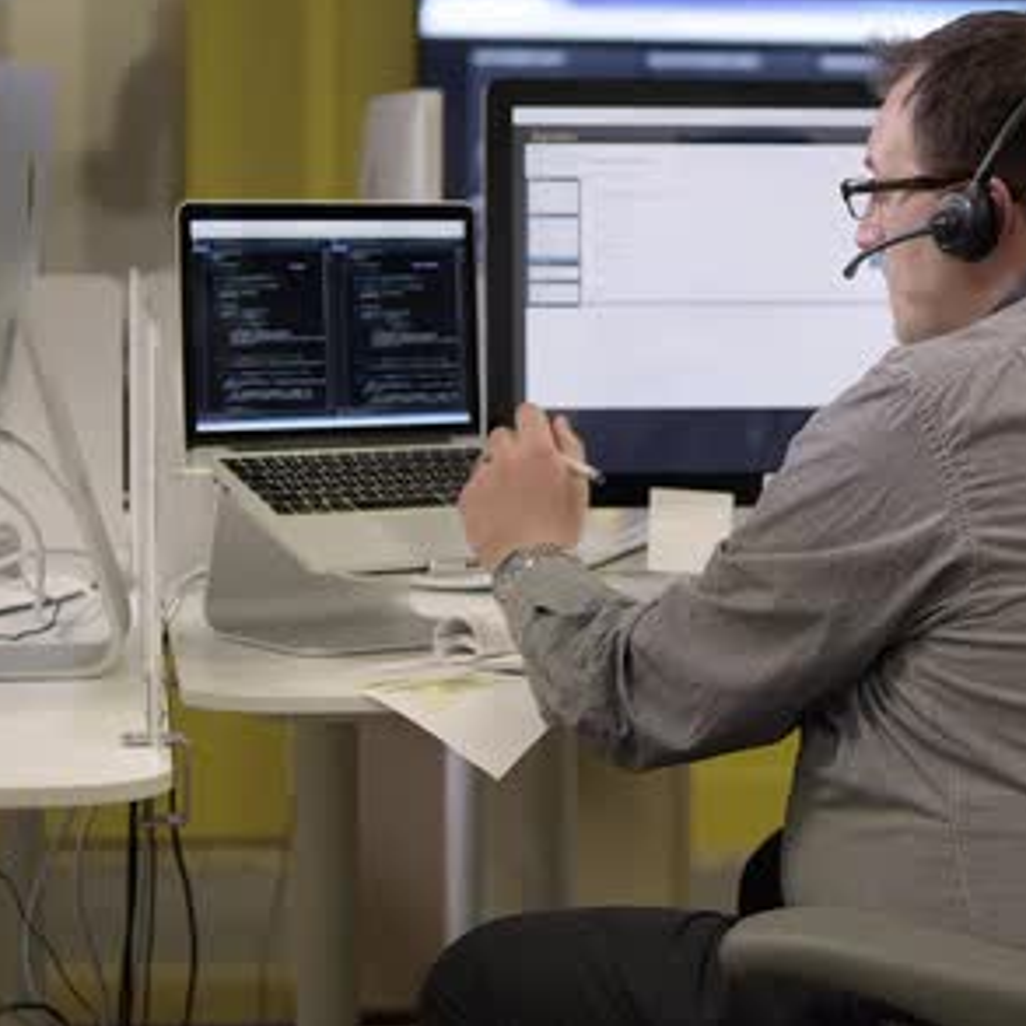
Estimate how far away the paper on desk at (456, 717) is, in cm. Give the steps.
Edge pixels: (380, 680), (513, 769)
Real size ≈ 12.5 cm
Size in pixels = √((513 - 380)² + (769 - 680)²) = 160 px
Focal length ≈ 2760 px
Depth = focal length × real size / size in pixels = 2760 × 12.5 / 160 = 215.6 cm
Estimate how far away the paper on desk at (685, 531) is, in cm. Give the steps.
Edge pixels: (646, 525), (734, 525)
Real size ≈ 8.6 cm
Size in pixels = 734 - 646 = 88 px
Depth = focal length × real size / size in pixels = 2760 × 8.6 / 88 = 269.7 cm
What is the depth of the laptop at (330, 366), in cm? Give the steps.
Edge pixels: (330, 200), (330, 573)
Real size ≈ 33.5 cm
Size in pixels = 573 - 200 = 373 px
Depth = focal length × real size / size in pixels = 2760 × 33.5 / 373 = 247.9 cm
